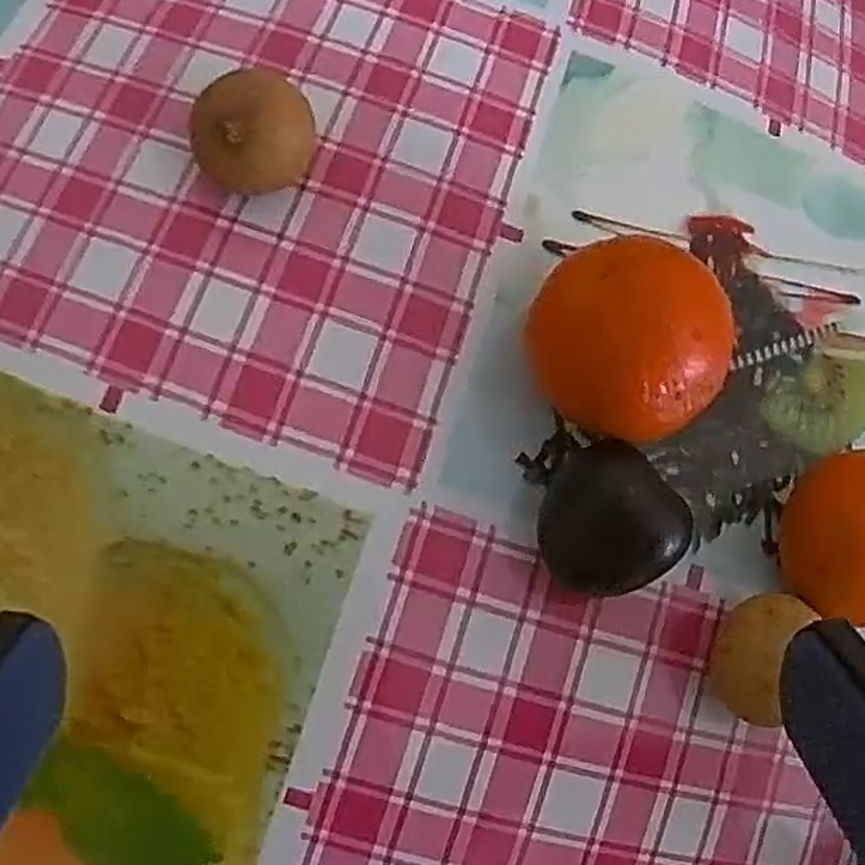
**If the image were flipped top-to-bottom, would the dark plum lie to the right or left of the small brown fruit near <251, 128>?**
right

**In a mirrored copy of this image, which would be further right, the small brown fruit near <251, 128> or the dark plum?**
the small brown fruit

**Compared with the small brown fruit near <251, 128>, does the dark plum have more room between it and the photo's top edge?**
yes

